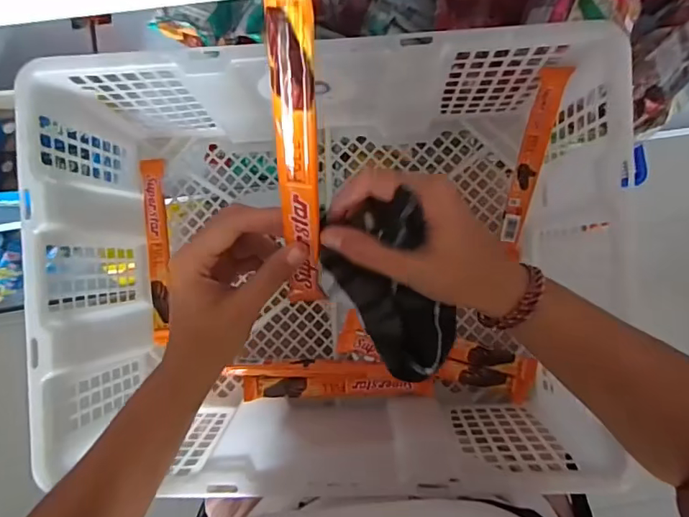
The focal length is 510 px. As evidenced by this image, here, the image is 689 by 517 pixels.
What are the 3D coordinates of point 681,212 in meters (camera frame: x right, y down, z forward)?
(1.258, -0.170, 1.919)

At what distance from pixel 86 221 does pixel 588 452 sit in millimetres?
485

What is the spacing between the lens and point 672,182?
1.932 metres

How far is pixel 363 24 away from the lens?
25.88 inches

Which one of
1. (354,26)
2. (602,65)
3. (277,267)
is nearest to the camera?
(277,267)

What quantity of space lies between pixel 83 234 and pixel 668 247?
212.7cm

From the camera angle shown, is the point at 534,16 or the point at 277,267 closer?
the point at 277,267

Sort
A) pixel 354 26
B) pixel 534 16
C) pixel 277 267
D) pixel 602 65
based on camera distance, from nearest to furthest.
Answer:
pixel 277 267 → pixel 602 65 → pixel 534 16 → pixel 354 26

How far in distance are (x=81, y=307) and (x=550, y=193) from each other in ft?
1.453

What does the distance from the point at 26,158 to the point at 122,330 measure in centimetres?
18.8

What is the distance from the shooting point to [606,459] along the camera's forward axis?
40.4cm

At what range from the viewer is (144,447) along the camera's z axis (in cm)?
33.2

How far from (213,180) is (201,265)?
0.281m

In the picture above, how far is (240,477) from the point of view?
1.301ft

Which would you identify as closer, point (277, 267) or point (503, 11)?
point (277, 267)

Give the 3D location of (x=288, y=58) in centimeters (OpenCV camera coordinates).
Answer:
(-2.7, -9.6, 24.6)

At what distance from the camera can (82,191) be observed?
454mm

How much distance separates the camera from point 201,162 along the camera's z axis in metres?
0.561

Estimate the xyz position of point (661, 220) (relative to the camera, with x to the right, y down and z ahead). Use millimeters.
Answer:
(1251, -148, 2028)

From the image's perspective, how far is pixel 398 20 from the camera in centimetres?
59.9

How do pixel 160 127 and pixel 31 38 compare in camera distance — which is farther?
pixel 31 38

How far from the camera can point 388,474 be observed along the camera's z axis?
0.401 metres

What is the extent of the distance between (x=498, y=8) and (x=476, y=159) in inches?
6.83
